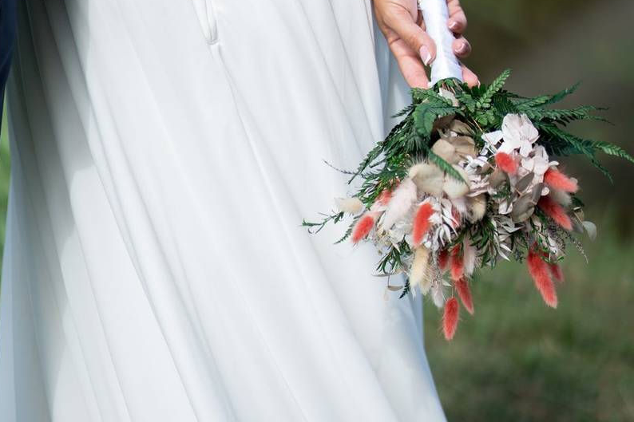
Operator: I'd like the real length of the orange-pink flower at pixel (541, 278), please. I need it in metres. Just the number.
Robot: 0.06
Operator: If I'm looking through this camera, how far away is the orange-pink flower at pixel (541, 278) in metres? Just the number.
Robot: 1.69
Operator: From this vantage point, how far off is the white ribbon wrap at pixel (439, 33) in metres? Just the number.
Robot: 1.83
